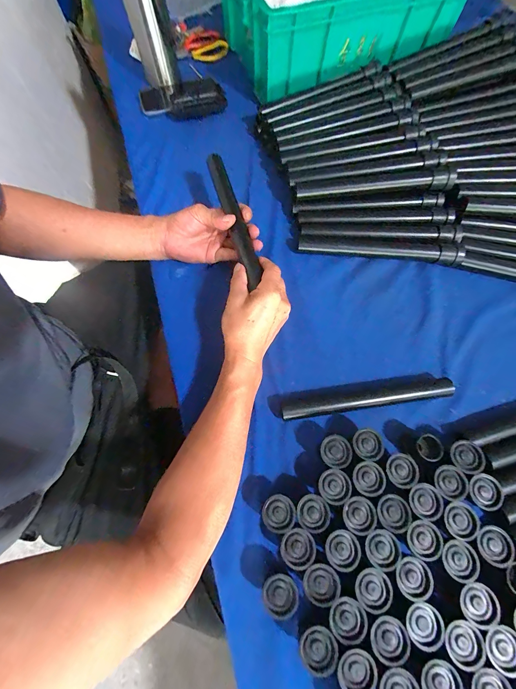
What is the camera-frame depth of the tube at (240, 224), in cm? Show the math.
Edges: (212, 153), (257, 286)
Actual size across the line of sight ≈ 20.1 cm
Apparent size = √((257 − 212)² + (286 − 153)²) = 140 px
Focal length ≈ 280 px
Distance = focal length × actual size / apparent size = 280 × 20.1 / 140 = 40.2 cm
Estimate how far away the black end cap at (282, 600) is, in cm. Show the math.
Edges: (279, 573), (279, 621)
Actual size across the line of sight ≈ 4.8 cm
Apparent size = 621 − 573 = 48 px
Distance = focal length × actual size / apparent size = 280 × 4.8 / 48 = 28.0 cm
